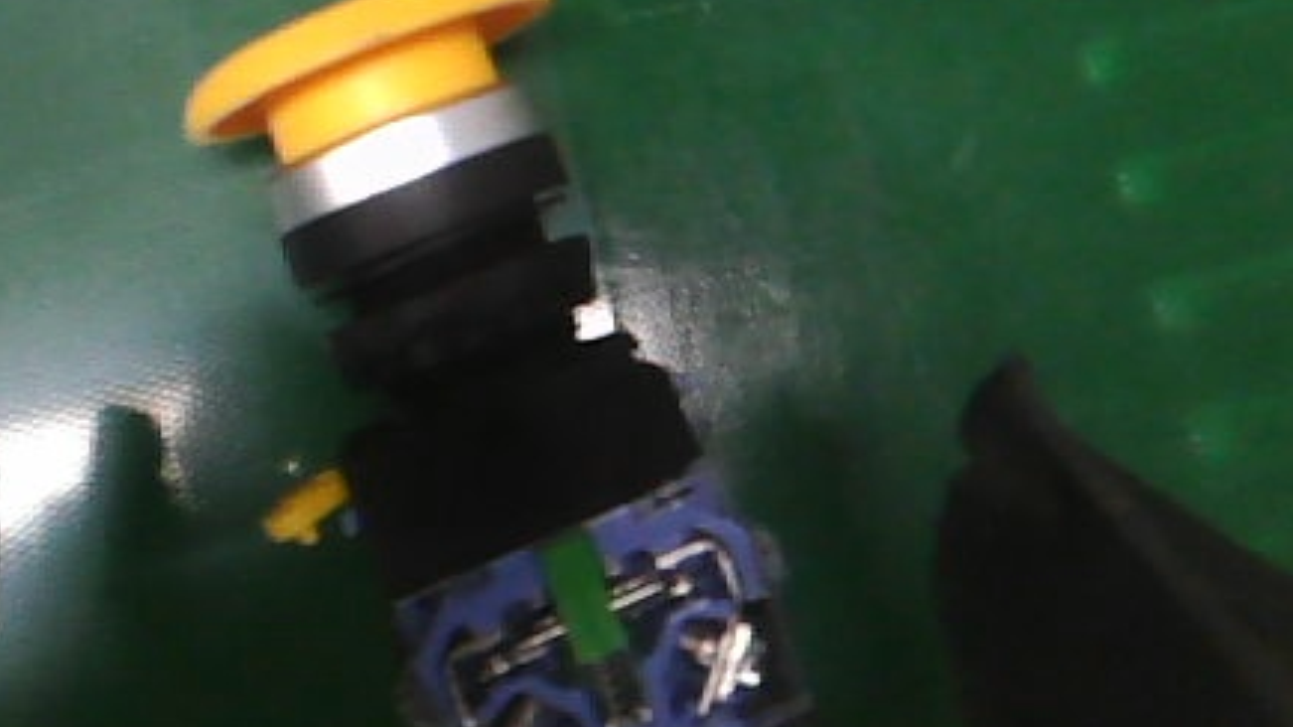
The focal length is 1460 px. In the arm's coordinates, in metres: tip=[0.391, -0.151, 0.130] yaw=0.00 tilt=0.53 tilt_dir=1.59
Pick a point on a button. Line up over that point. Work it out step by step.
Button: pixel (481, 481)
Spot straight below the gripper: (477, 570)
Offset right in the picture ≈ 0.000 m
Offset up in the picture ≈ 0.008 m
Picture right, in the arm's axes = (cos(yaw), sin(yaw)) = (cos(0.00), sin(0.00)) = (1.000, 0.000)
Picture up, in the arm's axes = (-sin(yaw), cos(yaw)) = (0.000, 1.000)
Move = offset right × picture right + offset up × picture up = 0.000 × (1.000, 0.000) + 0.008 × (0.000, 1.000) = (0.000, 0.008) m
Goal = tip + move = (0.391, -0.151) + (0.000, 0.008) = (0.391, -0.143) m
Distance to move = √(0.000² + 0.008²) = 0.008 m
Lined up already (within 0.02 m)? 0.008 < 0.02, so yes
